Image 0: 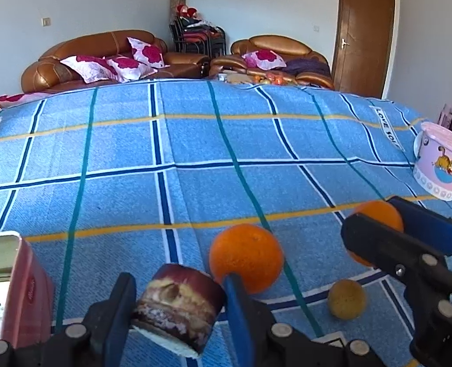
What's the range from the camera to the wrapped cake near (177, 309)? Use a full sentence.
In camera coordinates, the wrapped cake near (177, 309) has a depth of 89 mm.
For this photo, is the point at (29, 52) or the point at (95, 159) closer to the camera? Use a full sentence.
Depth-wise, of the point at (29, 52) and the point at (95, 159), the nearer is the point at (95, 159).
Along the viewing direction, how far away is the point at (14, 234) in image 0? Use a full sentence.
The camera sees the point at (14, 234) in image 0 at a depth of 114 mm.
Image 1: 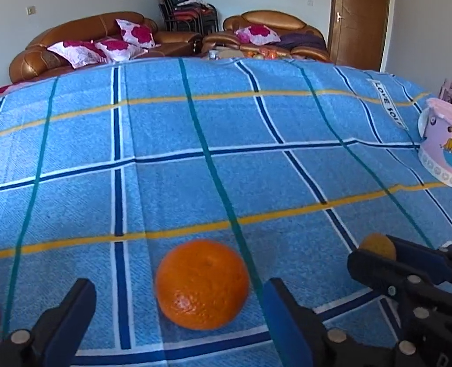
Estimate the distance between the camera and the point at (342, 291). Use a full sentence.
Measured from the camera, the point at (342, 291) is 145 mm away.
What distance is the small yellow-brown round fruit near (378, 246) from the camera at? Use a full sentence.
The small yellow-brown round fruit near (378, 246) sits 137 mm from the camera.
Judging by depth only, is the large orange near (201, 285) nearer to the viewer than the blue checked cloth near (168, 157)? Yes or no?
yes
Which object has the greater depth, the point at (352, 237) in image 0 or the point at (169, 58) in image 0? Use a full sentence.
From the camera's viewpoint, the farther of the point at (352, 237) in image 0 and the point at (169, 58) in image 0 is the point at (169, 58) in image 0.
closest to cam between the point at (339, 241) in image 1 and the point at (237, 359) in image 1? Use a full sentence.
Of the point at (339, 241) in image 1 and the point at (237, 359) in image 1, the shallower in depth is the point at (237, 359) in image 1.
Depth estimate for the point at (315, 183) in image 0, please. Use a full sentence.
The distance from the camera to the point at (315, 183) in image 0 comes out to 274 mm.
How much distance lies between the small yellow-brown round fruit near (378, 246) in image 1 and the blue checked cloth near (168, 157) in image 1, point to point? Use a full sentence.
The vector from the small yellow-brown round fruit near (378, 246) in image 1 to the blue checked cloth near (168, 157) in image 1 has a length of 175 mm.
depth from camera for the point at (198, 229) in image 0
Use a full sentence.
Seen from the camera, the point at (198, 229) in image 0 lies at a depth of 203 mm.
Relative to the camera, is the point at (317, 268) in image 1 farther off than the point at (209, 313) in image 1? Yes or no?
yes
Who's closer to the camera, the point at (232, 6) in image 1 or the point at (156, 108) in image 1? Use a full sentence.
Comparing the point at (232, 6) in image 1 with the point at (156, 108) in image 1, the nearer to the camera is the point at (156, 108) in image 1.
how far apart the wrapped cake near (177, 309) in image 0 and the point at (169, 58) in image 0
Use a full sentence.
In the real scene, the wrapped cake near (177, 309) in image 0 and the point at (169, 58) in image 0 are separated by 3410 mm, point to point.
